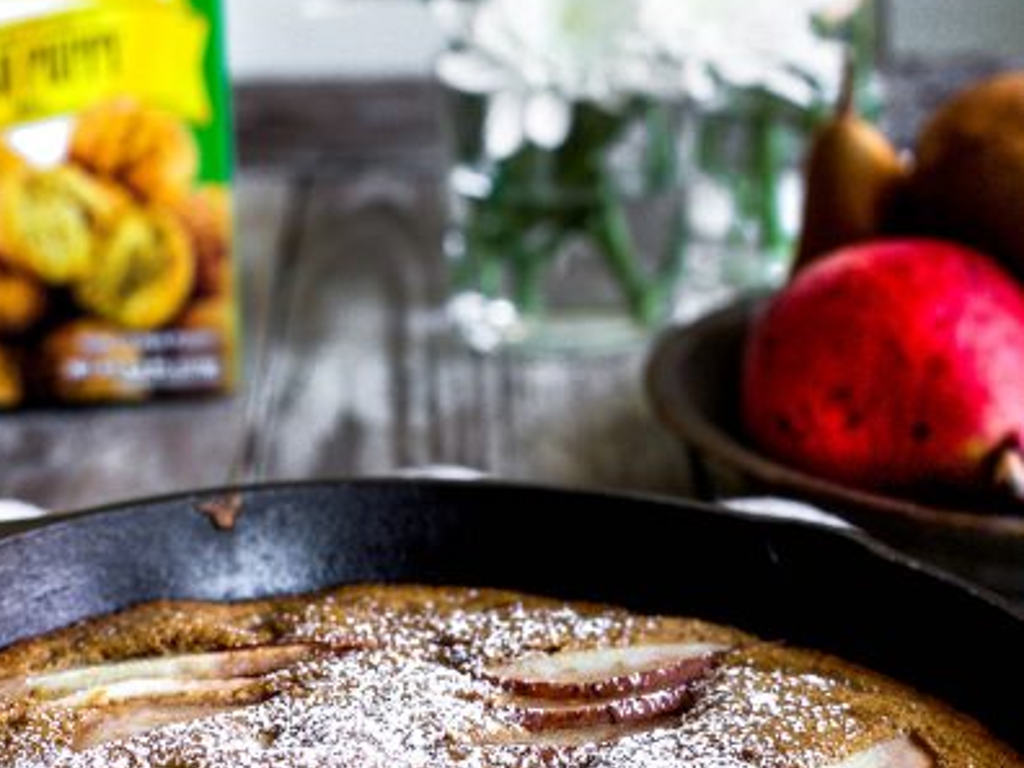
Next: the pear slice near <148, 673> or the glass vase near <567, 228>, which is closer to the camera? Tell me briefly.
The pear slice sits closer.

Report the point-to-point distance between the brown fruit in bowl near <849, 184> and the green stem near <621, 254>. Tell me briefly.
The distance is about 11.9 cm.

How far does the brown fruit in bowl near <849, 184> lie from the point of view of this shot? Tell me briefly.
The camera is 99.6 cm from the brown fruit in bowl near <849, 184>.

